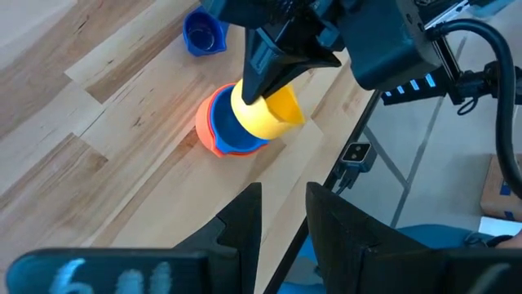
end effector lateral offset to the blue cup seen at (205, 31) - Left: 8 centimetres
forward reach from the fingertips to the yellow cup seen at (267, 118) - 14 centimetres
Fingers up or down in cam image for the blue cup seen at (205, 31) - Up
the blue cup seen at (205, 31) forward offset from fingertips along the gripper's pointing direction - 27 centimetres
